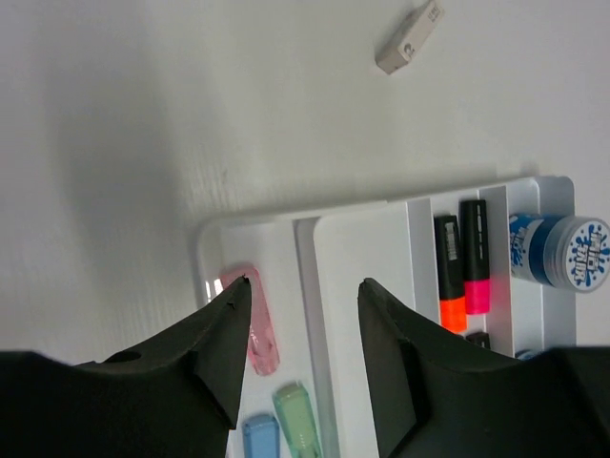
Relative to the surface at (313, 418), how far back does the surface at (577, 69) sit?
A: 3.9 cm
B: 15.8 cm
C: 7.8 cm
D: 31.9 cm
C: 7.8 cm
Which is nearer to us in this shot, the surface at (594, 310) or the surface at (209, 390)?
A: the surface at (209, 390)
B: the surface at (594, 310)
A: the surface at (209, 390)
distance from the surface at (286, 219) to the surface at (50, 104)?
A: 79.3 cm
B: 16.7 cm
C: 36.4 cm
B: 16.7 cm
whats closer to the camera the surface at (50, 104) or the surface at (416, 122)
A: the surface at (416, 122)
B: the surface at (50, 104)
B: the surface at (50, 104)
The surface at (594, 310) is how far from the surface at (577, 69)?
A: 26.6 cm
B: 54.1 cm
A: 26.6 cm
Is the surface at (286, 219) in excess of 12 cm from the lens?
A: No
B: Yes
B: Yes
